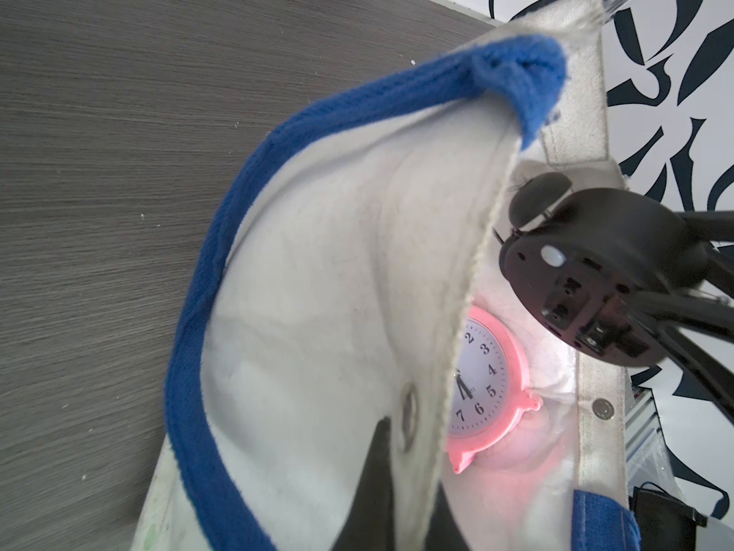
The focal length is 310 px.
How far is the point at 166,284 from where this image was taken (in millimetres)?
264

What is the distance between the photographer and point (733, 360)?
0.10 meters

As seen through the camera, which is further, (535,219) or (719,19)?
(719,19)

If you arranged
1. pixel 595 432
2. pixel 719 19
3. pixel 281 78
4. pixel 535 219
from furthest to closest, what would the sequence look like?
pixel 719 19 → pixel 281 78 → pixel 595 432 → pixel 535 219

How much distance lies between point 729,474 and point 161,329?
3.080 ft

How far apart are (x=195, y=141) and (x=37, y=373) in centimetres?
19.5

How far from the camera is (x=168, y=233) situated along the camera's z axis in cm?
26.9

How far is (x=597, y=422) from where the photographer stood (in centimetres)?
20.8

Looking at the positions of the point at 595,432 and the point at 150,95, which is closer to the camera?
the point at 595,432

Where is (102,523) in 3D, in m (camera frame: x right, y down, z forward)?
(-0.179, 0.158, 0.232)

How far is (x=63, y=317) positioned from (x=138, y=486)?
125mm

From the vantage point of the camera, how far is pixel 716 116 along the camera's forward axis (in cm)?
46.0

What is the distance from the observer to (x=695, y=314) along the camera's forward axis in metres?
0.10

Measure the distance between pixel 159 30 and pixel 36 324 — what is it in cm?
24.6

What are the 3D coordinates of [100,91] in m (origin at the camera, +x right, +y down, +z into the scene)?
(-0.212, -0.138, 0.261)

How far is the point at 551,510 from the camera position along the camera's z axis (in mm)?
203

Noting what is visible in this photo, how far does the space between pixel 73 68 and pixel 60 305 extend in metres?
0.17

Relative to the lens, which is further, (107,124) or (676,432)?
(676,432)

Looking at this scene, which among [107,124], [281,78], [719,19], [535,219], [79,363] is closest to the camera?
[535,219]

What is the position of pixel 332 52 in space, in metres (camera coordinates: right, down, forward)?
(-0.040, -0.252, 0.367)

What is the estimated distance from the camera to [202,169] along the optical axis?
28.6 centimetres

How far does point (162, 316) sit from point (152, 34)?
0.23 m

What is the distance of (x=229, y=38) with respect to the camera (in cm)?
31.3
